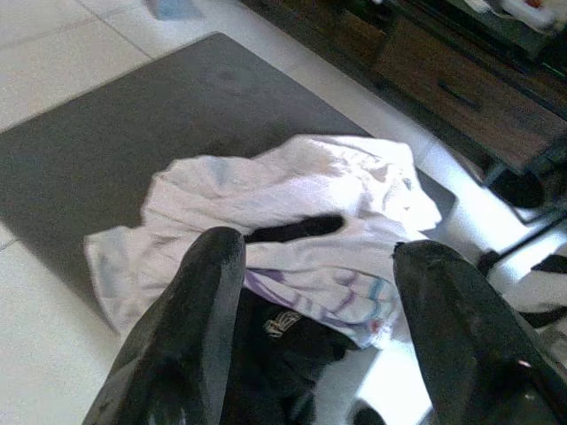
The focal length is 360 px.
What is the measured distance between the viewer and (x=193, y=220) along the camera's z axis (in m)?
0.384

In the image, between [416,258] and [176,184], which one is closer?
[416,258]

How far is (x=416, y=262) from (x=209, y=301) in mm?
53

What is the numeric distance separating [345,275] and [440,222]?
0.364 metres

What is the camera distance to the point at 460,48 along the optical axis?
1.010 meters

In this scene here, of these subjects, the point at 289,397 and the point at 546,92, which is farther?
the point at 546,92

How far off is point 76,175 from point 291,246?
13.91 inches

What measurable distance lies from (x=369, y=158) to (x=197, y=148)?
26.5 cm

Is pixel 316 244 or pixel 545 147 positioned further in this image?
pixel 545 147

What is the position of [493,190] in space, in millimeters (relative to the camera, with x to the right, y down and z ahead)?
(717, -70, 1245)

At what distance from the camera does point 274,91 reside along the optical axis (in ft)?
2.167

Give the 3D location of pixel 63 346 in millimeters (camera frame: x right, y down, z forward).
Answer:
(-442, 269, 707)

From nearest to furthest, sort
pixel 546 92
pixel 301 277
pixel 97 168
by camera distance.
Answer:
pixel 301 277
pixel 97 168
pixel 546 92

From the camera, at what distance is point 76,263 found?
452 mm

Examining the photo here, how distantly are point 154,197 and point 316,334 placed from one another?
0.242m

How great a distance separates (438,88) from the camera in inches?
44.26

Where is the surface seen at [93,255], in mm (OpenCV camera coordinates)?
(-239, 55, 442)

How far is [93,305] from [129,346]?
444 mm

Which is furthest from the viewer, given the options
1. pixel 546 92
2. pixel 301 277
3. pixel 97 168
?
pixel 546 92

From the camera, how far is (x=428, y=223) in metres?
0.592

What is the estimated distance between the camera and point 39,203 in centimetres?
47.6

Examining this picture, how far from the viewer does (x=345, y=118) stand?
682 millimetres

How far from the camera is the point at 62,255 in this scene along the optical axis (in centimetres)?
45.4
